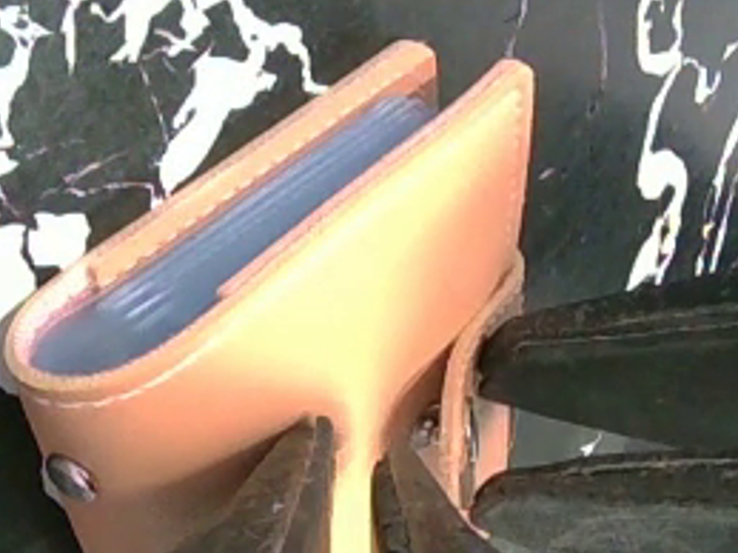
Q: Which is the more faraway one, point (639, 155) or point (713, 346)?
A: point (639, 155)
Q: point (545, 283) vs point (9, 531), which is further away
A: point (545, 283)
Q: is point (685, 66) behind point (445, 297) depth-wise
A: Yes
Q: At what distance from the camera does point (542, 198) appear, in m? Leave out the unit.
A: 0.207
